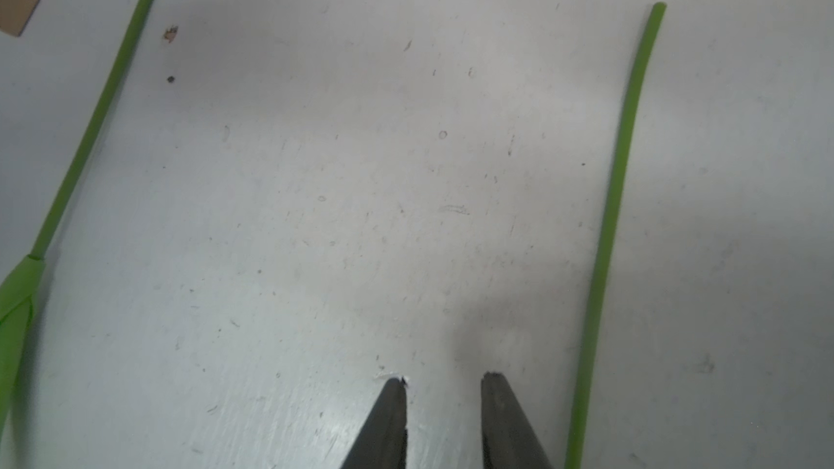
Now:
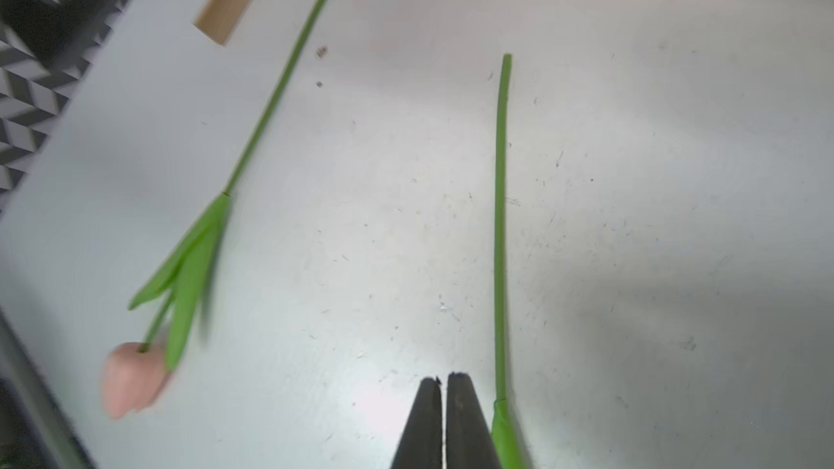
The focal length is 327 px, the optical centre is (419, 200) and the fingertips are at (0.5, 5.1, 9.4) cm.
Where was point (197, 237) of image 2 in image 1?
out of view
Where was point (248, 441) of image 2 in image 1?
out of view
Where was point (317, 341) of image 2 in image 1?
[205, 456]
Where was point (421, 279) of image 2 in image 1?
[348, 338]
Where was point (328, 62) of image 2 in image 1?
[180, 48]
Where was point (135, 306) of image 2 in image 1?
out of view
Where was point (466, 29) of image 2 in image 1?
out of view
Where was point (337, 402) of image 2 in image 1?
out of view
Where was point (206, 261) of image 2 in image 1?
[11, 363]
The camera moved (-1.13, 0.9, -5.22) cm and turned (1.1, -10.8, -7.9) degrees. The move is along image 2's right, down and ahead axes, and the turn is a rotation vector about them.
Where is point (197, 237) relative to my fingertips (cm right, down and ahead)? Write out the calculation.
Match in image 1: out of view, so can't triangulate
Estimated depth ~ 22.9 cm
Right of the camera ~ -15.7 cm
Down from the camera ~ 2.4 cm
Offset = (right, down, depth) - fingertips = (-15.7, 2.4, 22.9) - (0.5, 5.1, 9.4) = (-16.2, -2.7, 13.5) cm
Between the fingers? no
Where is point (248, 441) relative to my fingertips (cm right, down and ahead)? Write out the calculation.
Match in image 1: out of view, so can't triangulate
Estimated depth ~ 19.1 cm
Right of the camera ~ -10.1 cm
Down from the camera ~ 13.2 cm
Offset = (right, down, depth) - fingertips = (-10.1, 13.2, 19.1) - (0.5, 5.1, 9.4) = (-10.6, 8.1, 9.7) cm
Between the fingers? no
